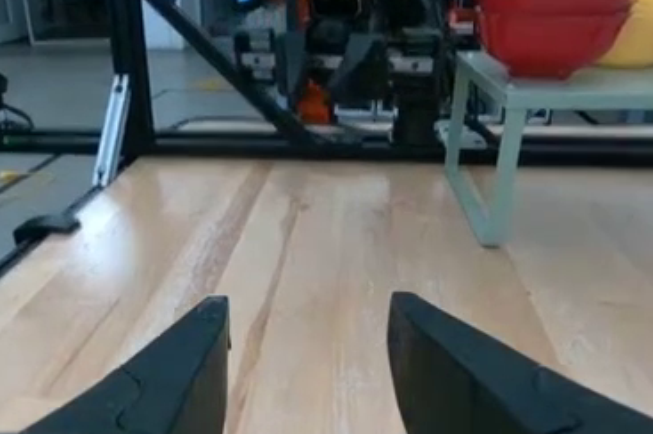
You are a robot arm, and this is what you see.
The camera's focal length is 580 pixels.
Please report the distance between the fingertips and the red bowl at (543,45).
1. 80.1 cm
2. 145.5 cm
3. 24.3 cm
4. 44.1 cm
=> 4.
